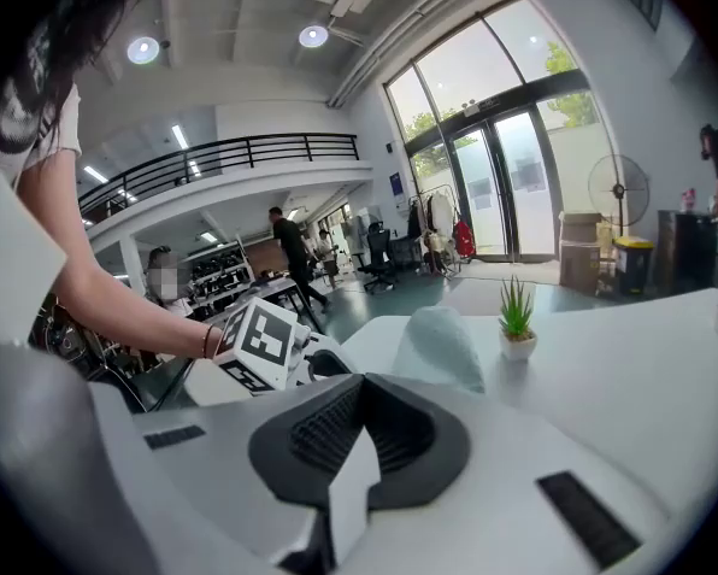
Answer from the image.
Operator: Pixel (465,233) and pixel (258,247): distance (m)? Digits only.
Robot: 5.52
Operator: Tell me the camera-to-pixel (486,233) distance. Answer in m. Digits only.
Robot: 2.72
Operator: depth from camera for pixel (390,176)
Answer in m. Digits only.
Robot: 3.53
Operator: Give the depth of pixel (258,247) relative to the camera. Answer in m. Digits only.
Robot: 5.17
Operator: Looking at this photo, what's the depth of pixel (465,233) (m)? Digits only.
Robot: 2.71
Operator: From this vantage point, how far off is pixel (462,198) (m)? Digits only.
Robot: 2.77
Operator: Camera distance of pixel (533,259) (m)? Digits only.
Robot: 2.16
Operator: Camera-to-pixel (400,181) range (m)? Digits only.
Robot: 3.38
